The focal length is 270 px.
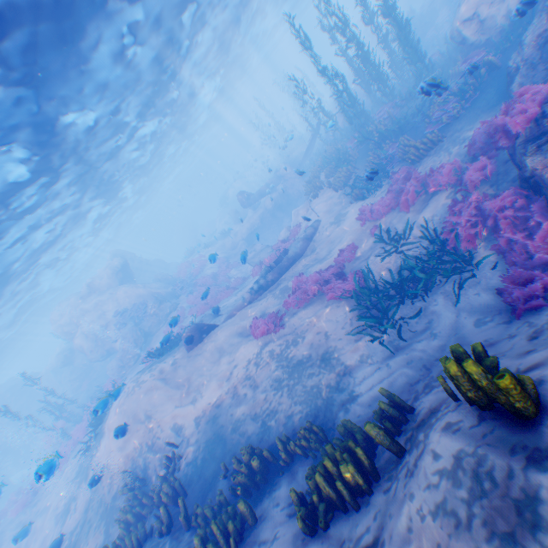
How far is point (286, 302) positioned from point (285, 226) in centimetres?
1033

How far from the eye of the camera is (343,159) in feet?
59.4

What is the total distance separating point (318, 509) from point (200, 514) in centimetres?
390

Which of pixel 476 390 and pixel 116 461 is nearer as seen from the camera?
pixel 476 390

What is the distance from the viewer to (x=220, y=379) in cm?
1086

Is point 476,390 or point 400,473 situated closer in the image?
point 476,390

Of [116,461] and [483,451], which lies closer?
[483,451]

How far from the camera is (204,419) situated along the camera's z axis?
9.96 m

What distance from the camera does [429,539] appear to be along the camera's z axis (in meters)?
2.48

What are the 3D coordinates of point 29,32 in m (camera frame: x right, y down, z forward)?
(-7.28, -7.17, 8.16)

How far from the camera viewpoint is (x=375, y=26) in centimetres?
1670

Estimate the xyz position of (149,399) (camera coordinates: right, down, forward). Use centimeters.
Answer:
(-529, 533, 1164)

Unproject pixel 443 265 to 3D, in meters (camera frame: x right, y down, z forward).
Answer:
(4.82, -0.26, 7.81)

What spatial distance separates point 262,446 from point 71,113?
16067mm

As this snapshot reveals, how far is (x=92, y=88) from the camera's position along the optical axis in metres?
12.7

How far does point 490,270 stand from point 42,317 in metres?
60.4

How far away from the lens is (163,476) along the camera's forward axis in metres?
8.92

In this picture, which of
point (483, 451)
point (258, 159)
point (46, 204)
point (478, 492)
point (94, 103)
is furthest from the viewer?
point (258, 159)

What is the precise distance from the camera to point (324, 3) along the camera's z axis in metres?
14.2

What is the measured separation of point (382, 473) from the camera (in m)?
4.27

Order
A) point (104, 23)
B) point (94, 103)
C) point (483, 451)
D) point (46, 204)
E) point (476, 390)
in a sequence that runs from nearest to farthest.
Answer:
point (483, 451) < point (476, 390) < point (104, 23) < point (94, 103) < point (46, 204)

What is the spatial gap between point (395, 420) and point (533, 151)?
21.3 ft

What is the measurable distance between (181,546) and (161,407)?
19.2 feet
